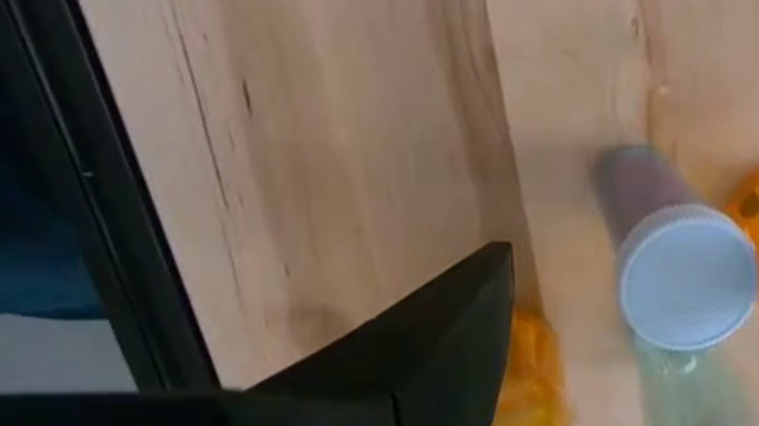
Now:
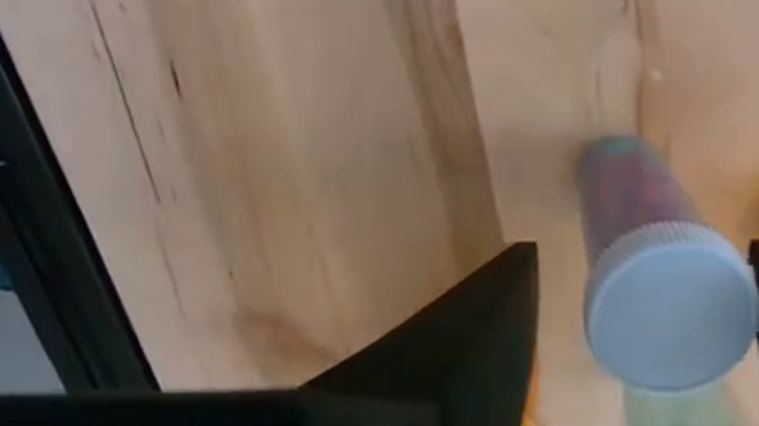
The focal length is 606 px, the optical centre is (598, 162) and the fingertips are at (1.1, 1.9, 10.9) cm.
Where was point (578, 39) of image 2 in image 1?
[596, 60]
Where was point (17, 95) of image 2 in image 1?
[109, 110]
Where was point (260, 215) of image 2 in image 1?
[314, 216]
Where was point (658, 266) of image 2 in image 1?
[673, 240]
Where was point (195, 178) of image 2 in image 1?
[259, 182]
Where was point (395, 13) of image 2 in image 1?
[438, 38]
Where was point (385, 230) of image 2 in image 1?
[425, 228]
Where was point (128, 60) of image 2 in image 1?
[207, 80]
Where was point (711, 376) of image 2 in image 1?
[720, 331]
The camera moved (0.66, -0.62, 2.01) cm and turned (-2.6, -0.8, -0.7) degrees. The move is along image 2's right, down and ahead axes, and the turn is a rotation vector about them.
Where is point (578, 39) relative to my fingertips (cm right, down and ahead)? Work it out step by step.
In image 1: (596, 60)
Lens distortion: small
With the camera's turn undone = (596, 60) rotated by (2.6, 0.8, 0.7) degrees = (606, 32)
Shift in x = 606 - 578 = 28 px
Pixels from centre = 606 - 598 = 8 px
Depth = (focal length × move right - pixels from centre × move ahead) / shift = (606 × 0.66 - 8 × 2.01) / 28 = (399.96 - 16.08) / 28 = 383.88 / 28 = 13.7 cm
Right of the camera = (x - centre x) × depth / focal length = (578 - 598) × 13.7 / 606 = -0.5 cm
Down from the camera = (y - centre y) × depth / focal length = (39 - 162) × 13.7 / 606 = -2.8 cm
From the fingertips = (right, down, depth) - fingertips = (-0.5, -2.8, 13.7) - (1.1, 1.9, 10.9) = (-1.6, -4.7, 2.8) cm
Would the fingertips close on that exact spot? no
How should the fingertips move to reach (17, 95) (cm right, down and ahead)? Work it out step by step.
In image 1: (109, 110)
Lens distortion: small
With the camera's turn undone = (109, 110) rotated by (2.6, 0.8, 0.7) degrees = (121, 77)
Shift in x = 121 - 17 = 104 px
Pixels from centre = 121 - 598 = -477 px
Depth = (focal length × move right - pixels from centre × move ahead) / shift = (606 × 0.66 - (-477) × 2.01) / 104 = (399.96 - (-958.77)) / 104 = 1358.73 / 104 = 13.1 cm
Right of the camera = (x - centre x) × depth / focal length = (17 - 598) × 13.1 / 606 = -12.6 cm
Down from the camera = (y - centre y) × depth / focal length = (95 - 162) × 13.1 / 606 = -1.4 cm
From the fingertips = (right, down, depth) - fingertips = (-12.6, -1.4, 13.1) - (1.1, 1.9, 10.9) = (-13.7, -3.3, 2.2) cm
Would the fingertips close on that exact spot? no
